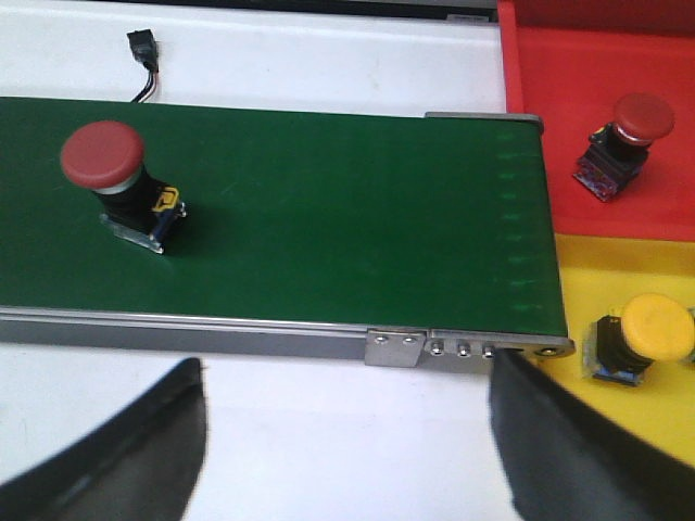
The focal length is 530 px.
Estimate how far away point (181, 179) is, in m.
0.34
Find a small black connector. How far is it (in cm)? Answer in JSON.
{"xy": [143, 46], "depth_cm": 46.4}
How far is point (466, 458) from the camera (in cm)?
32.8
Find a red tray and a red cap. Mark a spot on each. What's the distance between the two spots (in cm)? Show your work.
Red tray: pixel (576, 54), depth ≈ 47.2 cm
Red cap: pixel (102, 154), depth ≈ 25.3 cm
Offset in the image plane ≈ 34.0 cm
Depth offset = 47.2 - 25.3 = 21.9 cm
Total distance = sqrt(offset in the image plane^2 + depth offset^2) = sqrt(34.0^2 + 21.9^2) = 40.4 cm
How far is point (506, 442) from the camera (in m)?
0.10
